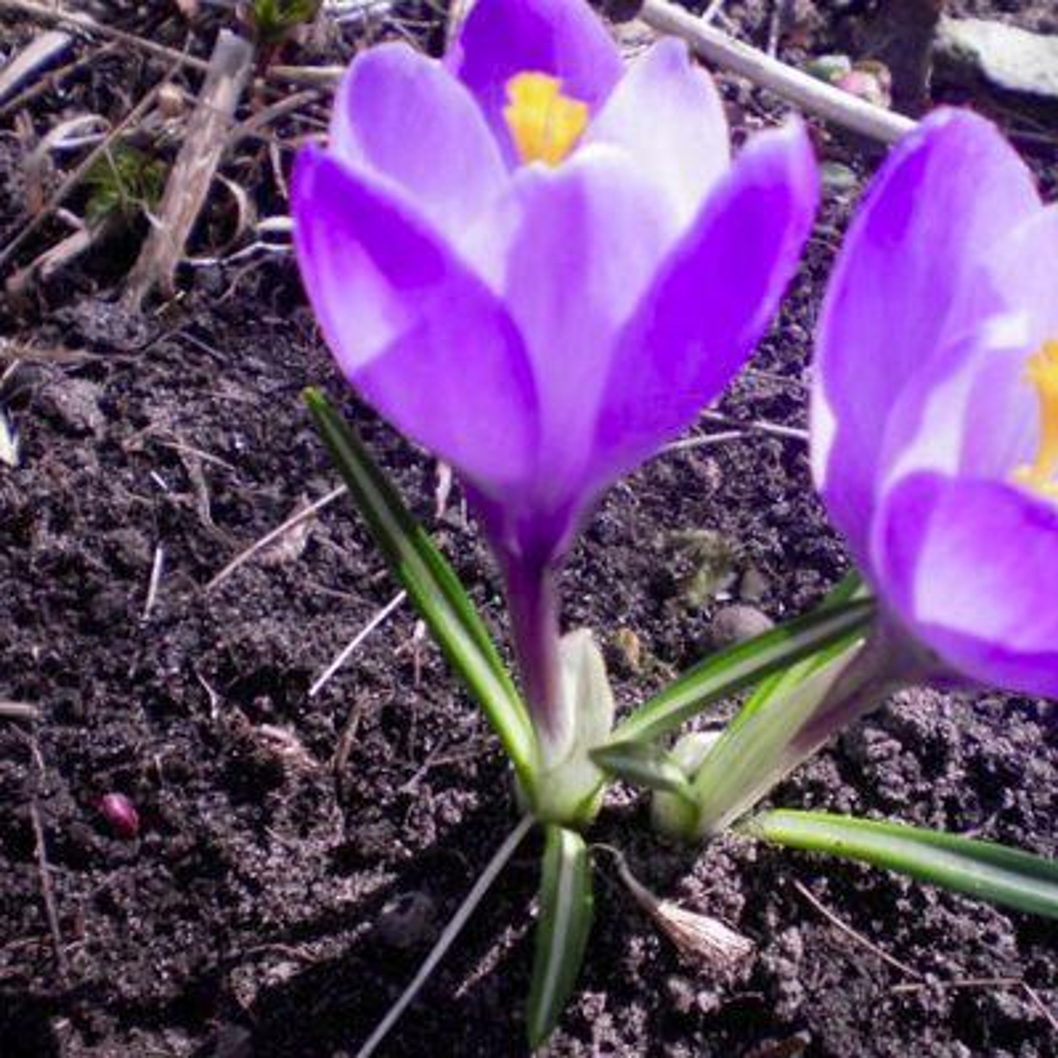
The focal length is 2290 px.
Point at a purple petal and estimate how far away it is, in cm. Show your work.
Location: (908, 295)
Edge pixels: (828, 507), (977, 120)
Span in the image = sqrt((977 - 828)^2 + (507 - 120)^2) = 415 px
Actual span: about 3.8 cm
Depth = focal length * actual span / span in the image = 2290 * 3.8 / 415 = 21.0 cm
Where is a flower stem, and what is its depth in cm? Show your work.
Location: (796, 730)
Edge pixels: (677, 823), (905, 645)
Span in the image = sqrt((905 - 677)^2 + (823 - 645)^2) = 289 px
Actual span: about 3.2 cm
Depth = focal length * actual span / span in the image = 2290 * 3.2 / 289 = 25.4 cm
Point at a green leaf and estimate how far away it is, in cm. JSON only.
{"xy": [1019, 884], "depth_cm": 24.8}
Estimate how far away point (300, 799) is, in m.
0.29
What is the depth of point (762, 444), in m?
0.34
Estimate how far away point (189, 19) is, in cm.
37.1
